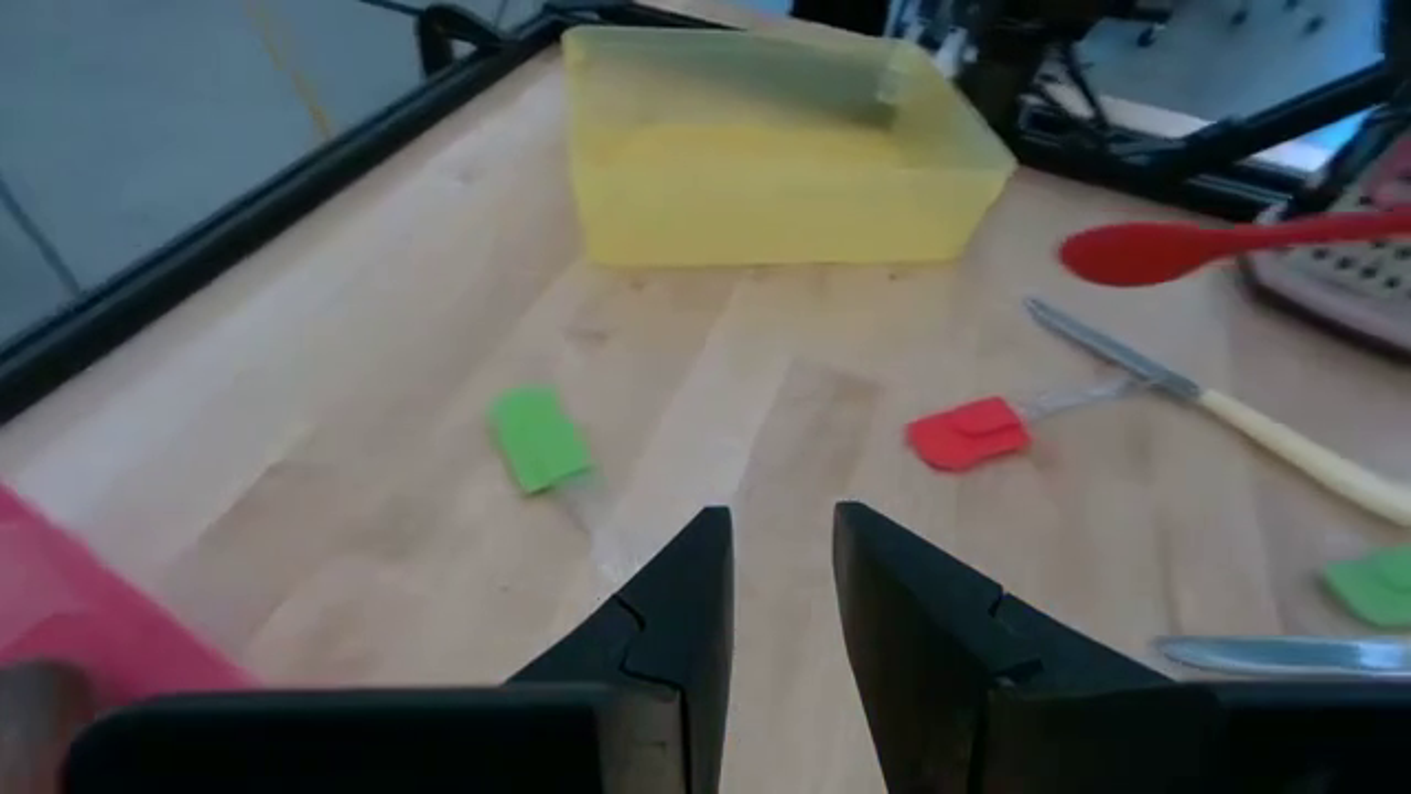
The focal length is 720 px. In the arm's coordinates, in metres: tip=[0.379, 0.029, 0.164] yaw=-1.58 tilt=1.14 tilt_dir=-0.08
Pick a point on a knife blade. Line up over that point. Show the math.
Knife blade: pixel (1050, 318)
Where the gripper would land: below the picture
Gap right in the picture ≈ 0.214 m
Gap up in the picture ≈ 0.271 m
Picture right, in the arm's axes = (cos(yaw), sin(yaw)) = (cos(-1.58), sin(-1.58)) = (-0.009, -1.000)
Picture up, in the arm's axes = (-sin(yaw), cos(yaw)) = (1.000, -0.009)
Move = gap right × picture right + gap up × picture up = 0.214 × (-0.009, -1.000) + 0.271 × (1.000, -0.009) = (0.269, -0.216) m
Goal = tip + move = (0.379, 0.029) + (0.269, -0.216) = (0.648, -0.187) m
Length of the move = √(0.269² + (-0.216)²) = 0.345 m
Lined up to begin with (within 0.02 m)? 0.345 ≥ 0.02, so no
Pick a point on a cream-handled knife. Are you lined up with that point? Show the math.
Cream-handled knife: pixel (1306, 455)
Where the gripper would land: below the picture
Gap right in the picture ≈ 0.315 m
Gap up in the picture ≈ 0.172 m
Picture right, in the arm's axes = (cos(yaw), sin(yaw)) = (cos(-1.58), sin(-1.58)) = (-0.009, -1.000)
Picture up, in the arm's axes = (-sin(yaw), cos(yaw)) = (1.000, -0.009)
Move = gap right × picture right + gap up × picture up = 0.315 × (-0.009, -1.000) + 0.172 × (1.000, -0.009) = (0.169, -0.317) m
Goal = tip + move = (0.379, 0.029) + (0.169, -0.317) = (0.548, -0.288) m
Length of the move = √(0.169² + (-0.317)²) = 0.359 m
Lined up (within 0.02 m)? 0.359 ≥ 0.02, so no
